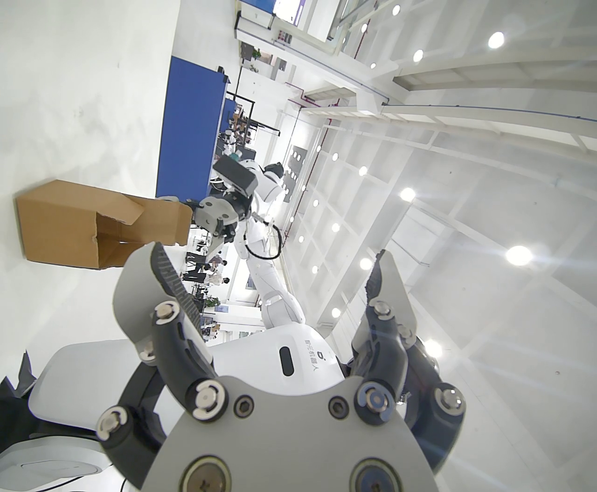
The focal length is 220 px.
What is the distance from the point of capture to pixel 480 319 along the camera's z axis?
3.411m

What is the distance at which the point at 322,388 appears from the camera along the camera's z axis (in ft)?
1.440

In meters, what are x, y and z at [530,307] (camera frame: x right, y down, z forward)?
(3.338, 0.777, 2.861)

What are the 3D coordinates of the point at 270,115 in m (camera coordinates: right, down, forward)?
(-0.703, -4.794, 7.731)

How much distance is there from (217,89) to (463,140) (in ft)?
16.393

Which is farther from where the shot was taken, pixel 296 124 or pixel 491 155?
pixel 296 124

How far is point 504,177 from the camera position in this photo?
3.397 m

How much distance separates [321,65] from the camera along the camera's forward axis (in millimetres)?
5499

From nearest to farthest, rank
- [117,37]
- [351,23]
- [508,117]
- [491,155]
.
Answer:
[117,37], [508,117], [491,155], [351,23]

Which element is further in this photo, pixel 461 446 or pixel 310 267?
pixel 310 267

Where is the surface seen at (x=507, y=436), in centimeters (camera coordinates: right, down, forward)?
(300.8, 256.5, 269.9)

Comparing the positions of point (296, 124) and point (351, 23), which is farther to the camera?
point (296, 124)

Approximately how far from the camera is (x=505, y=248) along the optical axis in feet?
10.699

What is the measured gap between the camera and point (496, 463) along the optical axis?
2705mm

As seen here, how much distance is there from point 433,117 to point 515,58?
1482 mm

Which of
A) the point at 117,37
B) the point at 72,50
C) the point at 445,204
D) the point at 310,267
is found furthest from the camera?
the point at 310,267

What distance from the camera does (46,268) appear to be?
0.943 feet

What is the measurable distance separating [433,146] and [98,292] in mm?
5893

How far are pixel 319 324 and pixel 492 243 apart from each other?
15.547 feet

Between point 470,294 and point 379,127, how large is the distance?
16.374 ft

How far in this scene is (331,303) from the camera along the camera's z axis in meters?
6.479

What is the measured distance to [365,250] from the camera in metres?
5.796

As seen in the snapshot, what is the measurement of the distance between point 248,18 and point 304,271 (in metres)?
7.228
